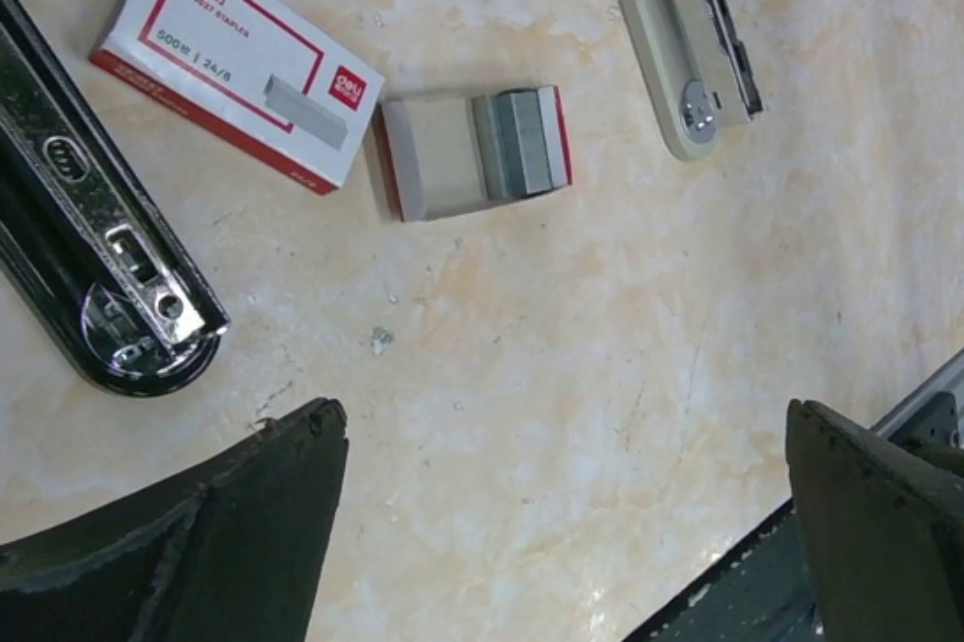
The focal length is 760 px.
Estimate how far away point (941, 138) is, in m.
0.57
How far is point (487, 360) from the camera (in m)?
0.28
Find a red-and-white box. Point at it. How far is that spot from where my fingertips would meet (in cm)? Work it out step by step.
Where the fingertips would meet: at (564, 420), depth ~ 14.9 cm
Red-and-white box: at (231, 60), depth ~ 19.7 cm
Forward = object depth - fingertip depth = 19.7 - 14.9 = 4.8 cm
Right of the fingertips ~ -8.7 cm
Down from the fingertips ~ -8.7 cm
Total distance = sqrt(forward**2 + right**2 + down**2) = sqrt(4.8**2 + (-8.7)**2 + (-8.7)**2) = 13.2 cm
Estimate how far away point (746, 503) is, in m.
0.40
